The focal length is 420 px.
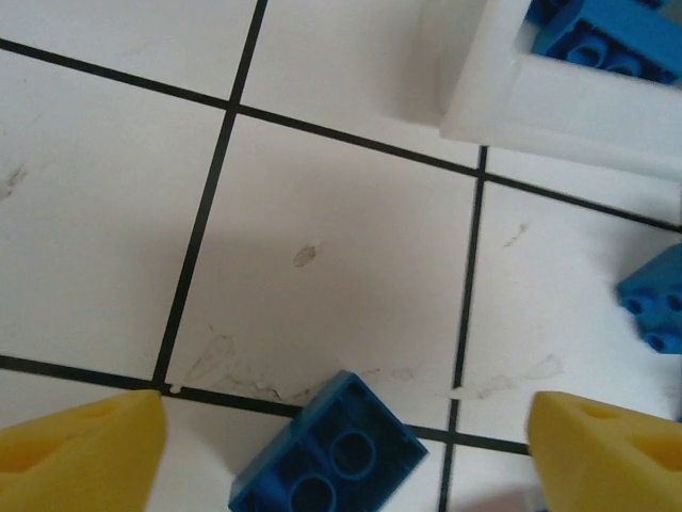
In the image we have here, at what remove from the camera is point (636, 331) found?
169 mm

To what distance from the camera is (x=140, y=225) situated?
0.457 feet

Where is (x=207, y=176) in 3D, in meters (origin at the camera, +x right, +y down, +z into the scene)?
(-0.046, -0.029, 0.147)

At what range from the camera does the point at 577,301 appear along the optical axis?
0.166 meters

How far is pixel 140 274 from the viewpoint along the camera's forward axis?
0.448ft

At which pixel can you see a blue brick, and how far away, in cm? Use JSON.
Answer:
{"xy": [325, 460], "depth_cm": 11.3}

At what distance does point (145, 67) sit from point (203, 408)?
0.393ft

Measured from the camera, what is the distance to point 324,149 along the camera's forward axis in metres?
0.158

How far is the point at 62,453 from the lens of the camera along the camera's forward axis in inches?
2.56

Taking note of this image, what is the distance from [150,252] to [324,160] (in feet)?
0.225

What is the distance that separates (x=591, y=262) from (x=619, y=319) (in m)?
0.025

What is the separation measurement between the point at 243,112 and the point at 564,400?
0.441 feet

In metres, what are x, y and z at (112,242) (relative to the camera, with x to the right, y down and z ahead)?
(-0.074, -0.005, 0.137)

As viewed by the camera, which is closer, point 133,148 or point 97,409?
point 97,409

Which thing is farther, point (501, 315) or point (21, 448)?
point (501, 315)

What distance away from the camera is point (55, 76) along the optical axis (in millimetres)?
143

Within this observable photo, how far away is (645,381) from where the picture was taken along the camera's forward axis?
165 mm

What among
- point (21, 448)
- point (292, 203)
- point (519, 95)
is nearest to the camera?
point (21, 448)
